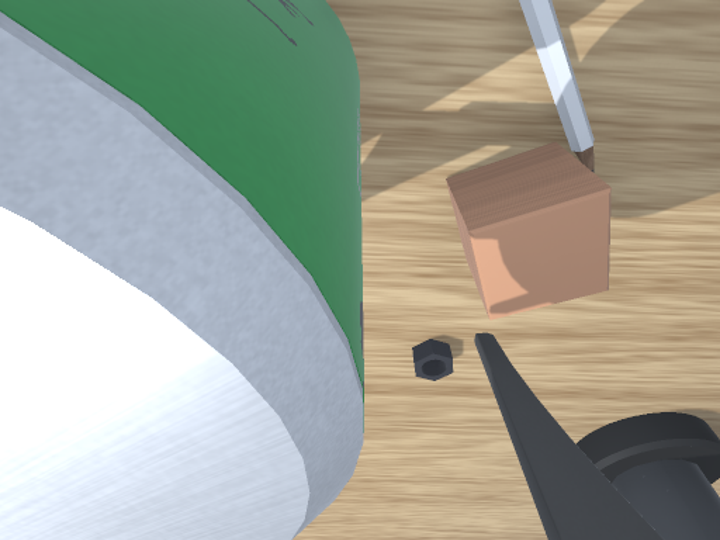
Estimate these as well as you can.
Q1. Work out how far the nut at (432,367) is from the camera's viewpoint. I need it in cm.
A1. ~20.2 centimetres

Q2. Estimate the distance from the camera to the cube at (533,229). I need it in cm.
A2. ~11.1 centimetres

Q3. Tell me how far into the scene the can at (177,269) sits, measured from the camera. I need it in cm.
A3. ~1.7 centimetres

Q4. Which one is less deep in the scene, pixel (453,9) or pixel (705,217)?
A4. pixel (453,9)

Q5. The pencil at (560,76) — depth in cm?
A5. ~11.6 centimetres

Q6. Please determine whether pixel (419,231) is closer to the camera than pixel (491,506). Reply YES or NO.
A6. YES

